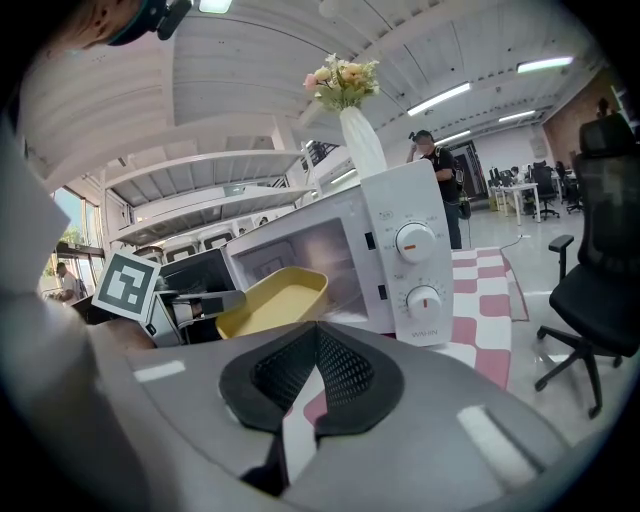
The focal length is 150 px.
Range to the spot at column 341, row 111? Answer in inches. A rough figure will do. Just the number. 11
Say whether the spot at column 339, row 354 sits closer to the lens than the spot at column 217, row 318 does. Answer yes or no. yes
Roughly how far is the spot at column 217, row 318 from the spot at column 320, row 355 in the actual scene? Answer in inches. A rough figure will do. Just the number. 6
